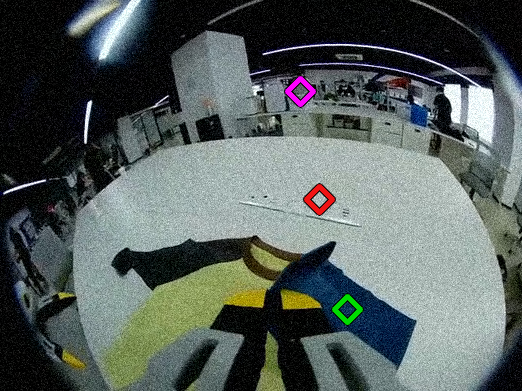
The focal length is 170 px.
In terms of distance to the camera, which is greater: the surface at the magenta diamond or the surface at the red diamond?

The surface at the magenta diamond, by depth.

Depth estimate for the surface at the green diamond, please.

Roughly 19.1 centimetres.

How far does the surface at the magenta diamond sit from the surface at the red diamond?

Looks like 414.3 centimetres.

